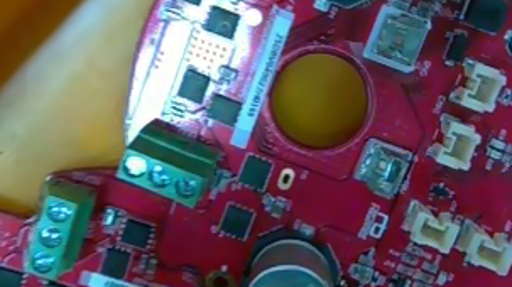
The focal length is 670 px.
Q: For this image, determine the depth of the green terminal block near (157, 157). (in m)
A: 0.122 m
Q: What gripper opening do I need for the green terminal block near (157, 157) (m)?
A: 0.017 m
Q: Can you estimate how far the green terminal block near (157, 157) is from the red circuit board near (178, 252) (m)?
A: 0.026 m
